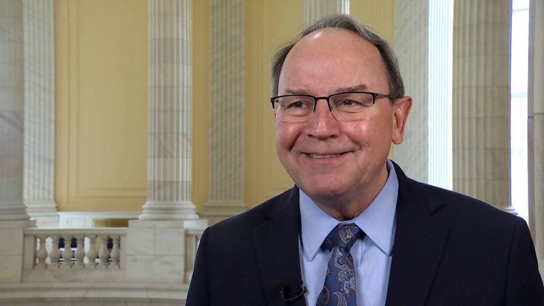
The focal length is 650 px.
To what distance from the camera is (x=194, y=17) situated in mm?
16828

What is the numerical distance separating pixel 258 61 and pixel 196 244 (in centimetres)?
667

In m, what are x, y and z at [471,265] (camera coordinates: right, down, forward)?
(0.53, 0.30, 1.73)

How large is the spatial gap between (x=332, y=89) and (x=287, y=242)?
47 cm

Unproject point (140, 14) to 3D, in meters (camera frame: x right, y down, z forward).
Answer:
(-3.46, -3.65, 17.11)

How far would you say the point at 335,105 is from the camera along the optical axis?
176 cm

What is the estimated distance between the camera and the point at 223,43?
16250 mm

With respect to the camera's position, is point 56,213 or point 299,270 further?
point 56,213

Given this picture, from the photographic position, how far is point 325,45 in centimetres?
179

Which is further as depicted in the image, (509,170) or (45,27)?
(45,27)

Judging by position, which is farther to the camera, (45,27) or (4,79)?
(45,27)

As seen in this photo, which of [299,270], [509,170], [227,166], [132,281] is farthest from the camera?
[227,166]

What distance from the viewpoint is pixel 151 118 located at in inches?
481

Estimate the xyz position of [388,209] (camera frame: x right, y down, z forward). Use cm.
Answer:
(34, 16, 189)

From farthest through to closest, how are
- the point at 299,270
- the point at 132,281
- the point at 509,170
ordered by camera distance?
the point at 132,281 > the point at 509,170 > the point at 299,270

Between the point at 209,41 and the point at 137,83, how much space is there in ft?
7.33

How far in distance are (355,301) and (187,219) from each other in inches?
412

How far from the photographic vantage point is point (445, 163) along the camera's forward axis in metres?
13.8

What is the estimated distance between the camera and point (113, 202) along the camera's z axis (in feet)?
55.8

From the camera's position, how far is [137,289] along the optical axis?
11.2 m

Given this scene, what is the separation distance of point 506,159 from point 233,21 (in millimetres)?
9138

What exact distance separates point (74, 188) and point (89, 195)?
0.45 meters

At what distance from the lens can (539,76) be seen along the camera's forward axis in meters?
6.46
